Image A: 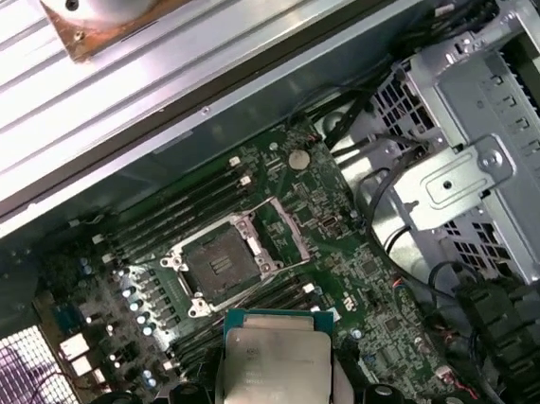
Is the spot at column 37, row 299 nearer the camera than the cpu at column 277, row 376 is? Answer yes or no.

No

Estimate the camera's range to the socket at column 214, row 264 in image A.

35.8cm

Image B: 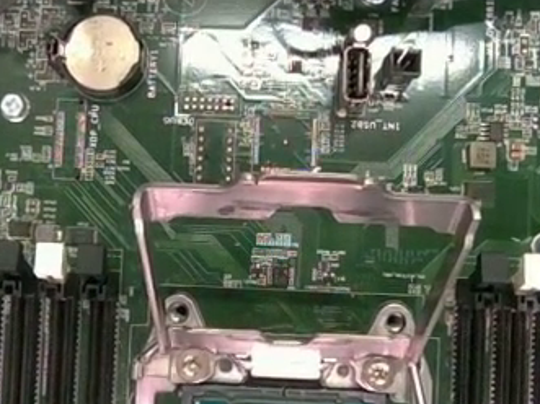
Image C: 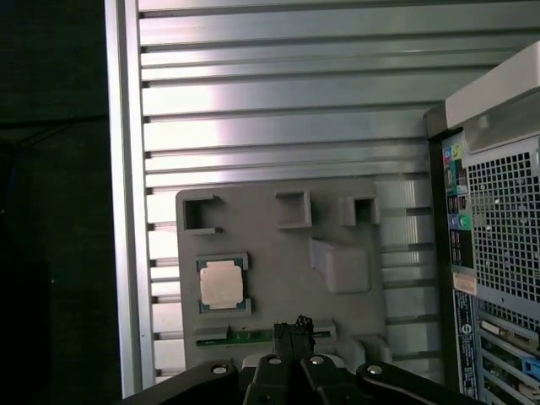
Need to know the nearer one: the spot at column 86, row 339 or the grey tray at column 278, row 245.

The grey tray at column 278, row 245

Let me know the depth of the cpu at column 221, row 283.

34.4cm

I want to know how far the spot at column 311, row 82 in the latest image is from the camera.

37.3cm

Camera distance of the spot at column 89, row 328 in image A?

34.6cm

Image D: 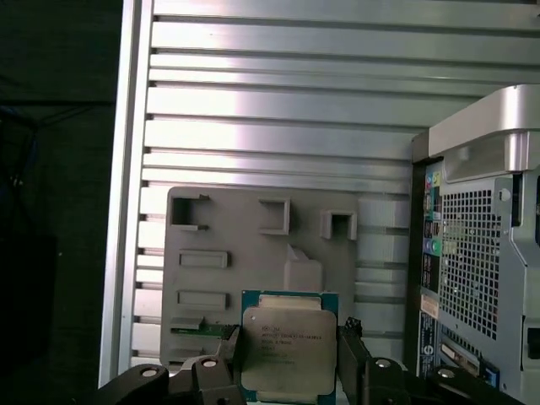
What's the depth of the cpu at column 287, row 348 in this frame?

15.1cm

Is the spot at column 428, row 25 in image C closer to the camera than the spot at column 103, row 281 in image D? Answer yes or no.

Yes

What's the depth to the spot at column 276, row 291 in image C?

36.0cm

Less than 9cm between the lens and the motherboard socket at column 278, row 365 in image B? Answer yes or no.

No

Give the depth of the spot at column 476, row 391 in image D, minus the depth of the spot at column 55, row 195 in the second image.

-7.1cm

